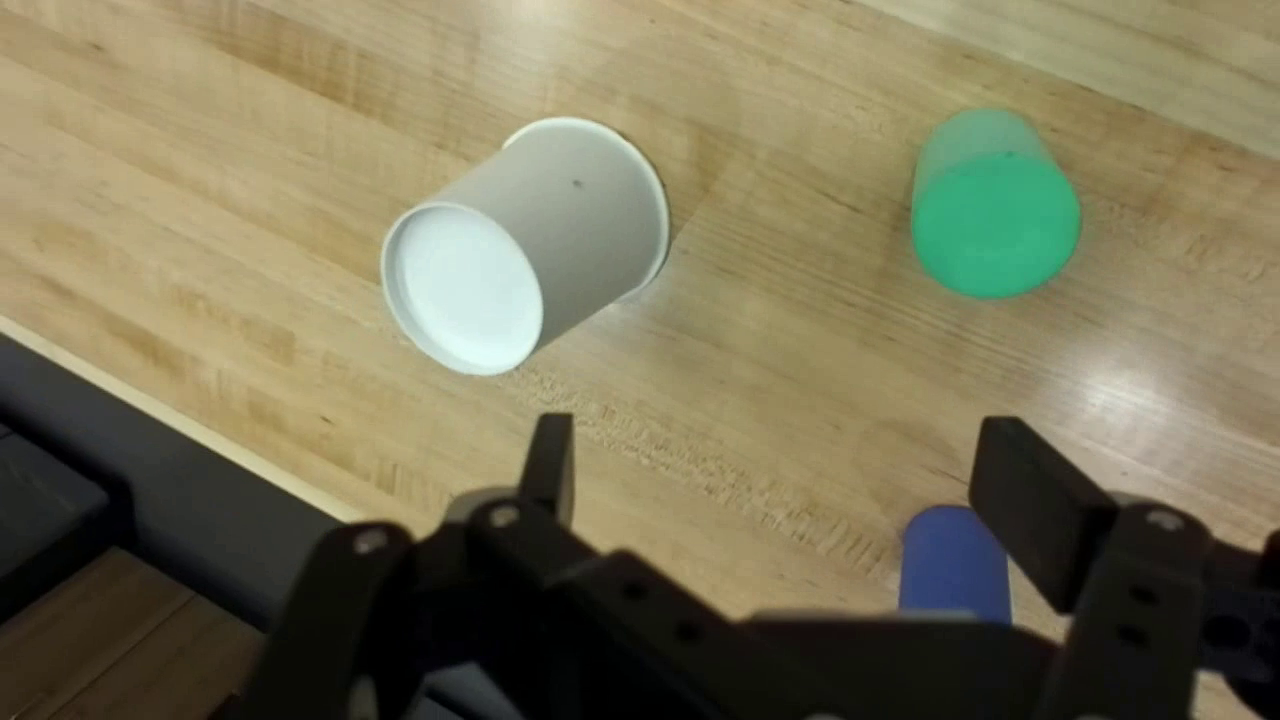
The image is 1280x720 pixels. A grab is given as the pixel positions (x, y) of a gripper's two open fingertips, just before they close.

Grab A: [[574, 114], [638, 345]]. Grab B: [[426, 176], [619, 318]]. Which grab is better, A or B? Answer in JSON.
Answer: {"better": "B", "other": "slips"}

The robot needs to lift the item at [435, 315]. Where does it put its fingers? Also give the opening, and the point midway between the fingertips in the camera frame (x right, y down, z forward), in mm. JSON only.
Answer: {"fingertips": [[481, 141], [554, 356]], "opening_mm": 76, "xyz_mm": [-41, -36, 247]}

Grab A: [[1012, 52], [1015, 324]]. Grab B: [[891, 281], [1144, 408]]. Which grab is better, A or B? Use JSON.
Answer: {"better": "A", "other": "slips"}

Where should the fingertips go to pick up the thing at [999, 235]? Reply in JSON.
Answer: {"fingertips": [[877, 227], [1113, 166]]}

